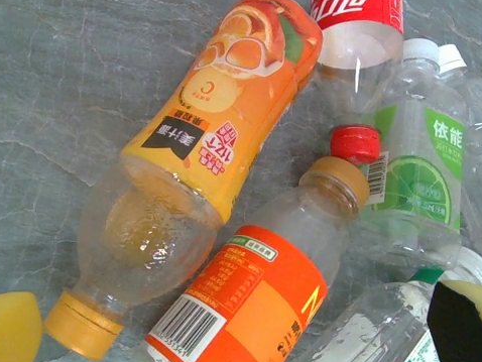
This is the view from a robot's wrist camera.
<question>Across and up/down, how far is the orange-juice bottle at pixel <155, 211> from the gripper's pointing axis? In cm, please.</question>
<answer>3.2cm to the left; 2.1cm down.</answer>
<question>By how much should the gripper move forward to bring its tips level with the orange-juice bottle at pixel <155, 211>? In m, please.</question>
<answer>0.069m.</answer>
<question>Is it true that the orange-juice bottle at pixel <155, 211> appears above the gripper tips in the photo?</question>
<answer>Yes.</answer>
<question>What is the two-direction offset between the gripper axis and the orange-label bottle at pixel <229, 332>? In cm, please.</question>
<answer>0.1cm to the left; 6.9cm down.</answer>
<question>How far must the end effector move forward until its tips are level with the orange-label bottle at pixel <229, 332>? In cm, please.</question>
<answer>5.0cm.</answer>
